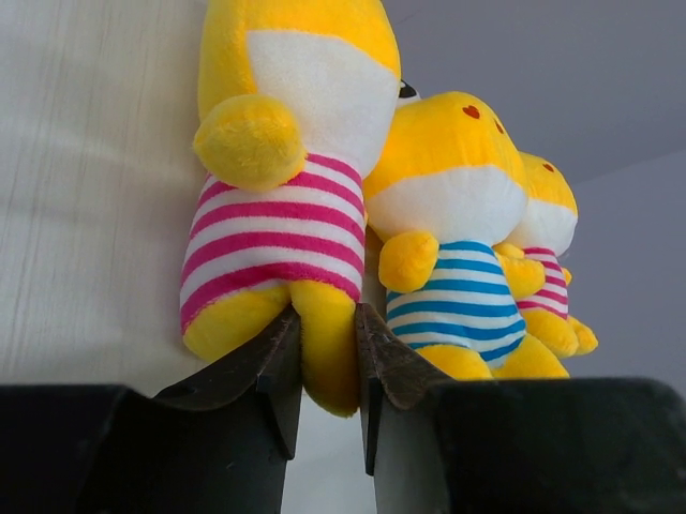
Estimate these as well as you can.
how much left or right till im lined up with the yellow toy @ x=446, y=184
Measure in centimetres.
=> right by 6 centimetres
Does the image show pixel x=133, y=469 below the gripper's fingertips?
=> yes
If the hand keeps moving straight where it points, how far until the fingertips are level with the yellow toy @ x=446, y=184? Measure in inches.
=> approx. 3 inches
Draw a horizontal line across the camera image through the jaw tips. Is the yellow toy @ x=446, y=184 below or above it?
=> above
